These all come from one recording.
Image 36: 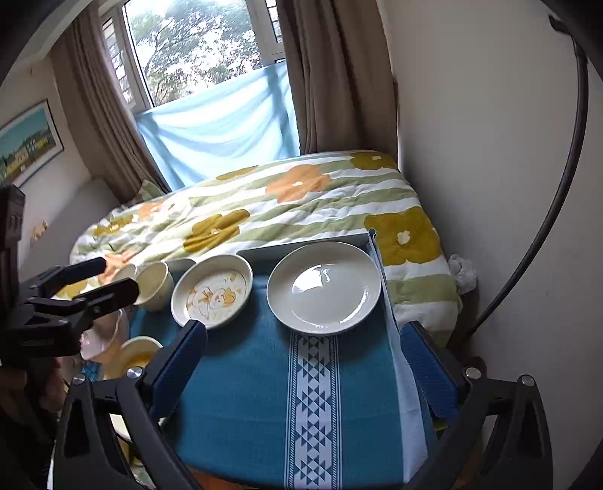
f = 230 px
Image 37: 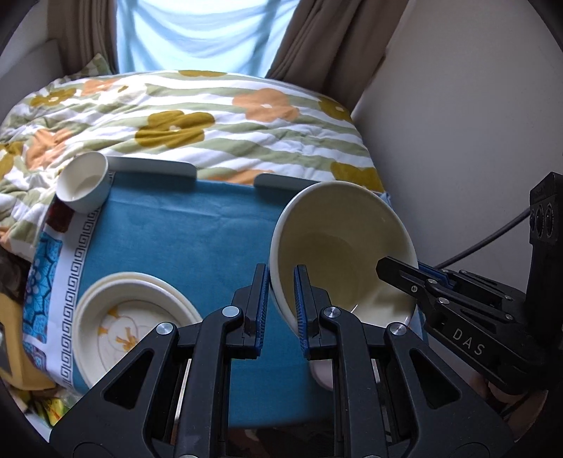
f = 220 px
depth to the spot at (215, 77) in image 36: 45 inches.
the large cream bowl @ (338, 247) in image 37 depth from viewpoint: 7 inches.
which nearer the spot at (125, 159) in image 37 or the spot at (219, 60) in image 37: The spot at (125, 159) in image 37.
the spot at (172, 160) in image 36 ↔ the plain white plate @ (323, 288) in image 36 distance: 65 inches.
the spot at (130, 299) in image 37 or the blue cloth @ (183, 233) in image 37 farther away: The blue cloth @ (183, 233) in image 37.
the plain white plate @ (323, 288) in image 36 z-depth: 15 inches.
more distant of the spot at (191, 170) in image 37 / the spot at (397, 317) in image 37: The spot at (191, 170) in image 37.
